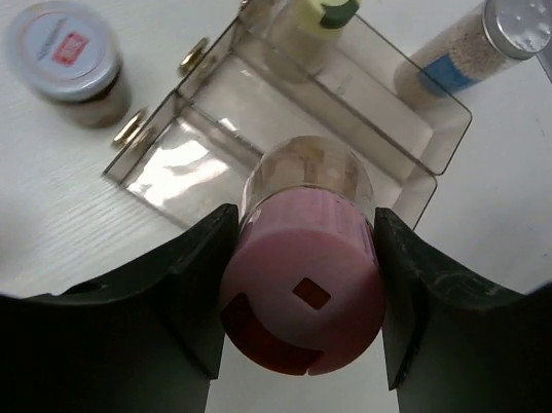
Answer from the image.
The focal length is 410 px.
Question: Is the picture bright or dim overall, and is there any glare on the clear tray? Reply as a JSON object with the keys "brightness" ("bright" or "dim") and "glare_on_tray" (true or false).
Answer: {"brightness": "dim", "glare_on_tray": true}

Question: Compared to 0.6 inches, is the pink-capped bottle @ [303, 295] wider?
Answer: yep

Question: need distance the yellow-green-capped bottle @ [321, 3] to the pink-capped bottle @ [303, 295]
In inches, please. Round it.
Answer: 10 inches

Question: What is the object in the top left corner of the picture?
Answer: A small jar with a pale lid

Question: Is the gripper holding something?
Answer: Yes, the gripper is holding a container.

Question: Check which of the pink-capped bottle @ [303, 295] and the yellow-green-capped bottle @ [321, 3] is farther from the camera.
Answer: the yellow-green-capped bottle

